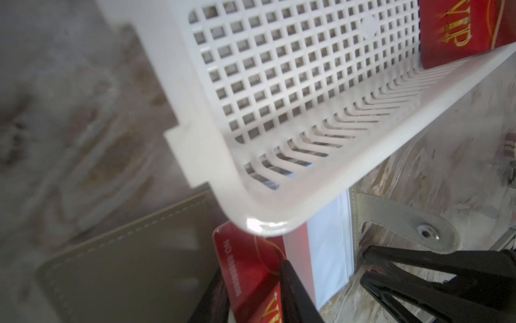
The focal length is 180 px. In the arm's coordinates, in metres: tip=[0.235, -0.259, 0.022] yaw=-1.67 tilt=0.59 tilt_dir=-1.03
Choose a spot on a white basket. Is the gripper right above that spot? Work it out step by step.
White basket: pixel (300, 90)
Spot straight below the gripper: (255, 270)
Offset right in the picture ≈ 0.031 m
Offset up in the picture ≈ 0.090 m
Picture right, in the arm's axes = (cos(yaw), sin(yaw)) = (cos(-1.67), sin(-1.67)) = (-0.099, -0.995)
Picture up, in the arm's axes = (-sin(yaw), cos(yaw)) = (0.995, -0.099)
Move = offset right × picture right + offset up × picture up = 0.031 × (-0.099, -0.995) + 0.090 × (0.995, -0.099) = (0.086, -0.040) m
Goal = tip + move = (0.235, -0.259) + (0.086, -0.040) = (0.321, -0.299) m
Length of the move = √(0.086² + (-0.040)²) = 0.095 m
Lined up (within 0.02 m)? 0.095 ≥ 0.02, so no
